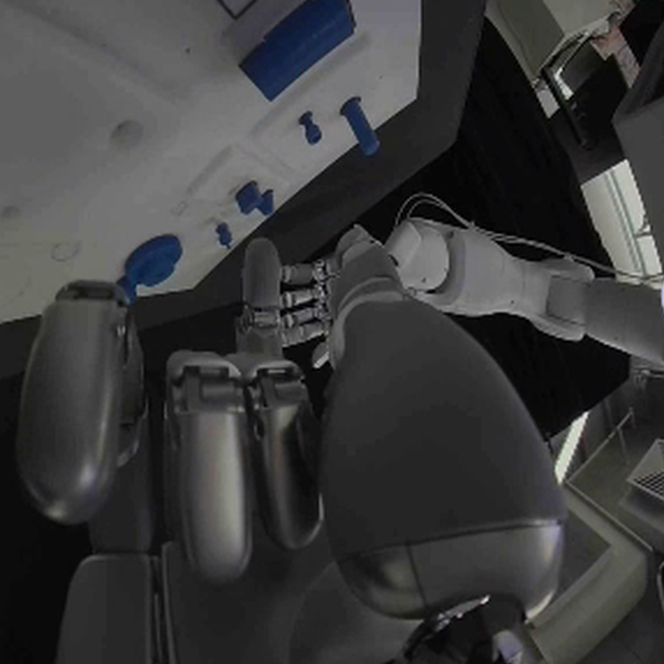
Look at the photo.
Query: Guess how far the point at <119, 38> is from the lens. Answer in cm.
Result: 9.2 cm.
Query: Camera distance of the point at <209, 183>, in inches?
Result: 9.3 in.
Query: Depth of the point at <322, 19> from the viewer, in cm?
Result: 12.4 cm.
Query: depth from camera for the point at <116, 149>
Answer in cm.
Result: 13.0 cm.
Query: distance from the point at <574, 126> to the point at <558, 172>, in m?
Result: 0.199 m.
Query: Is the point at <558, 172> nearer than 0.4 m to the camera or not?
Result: No.
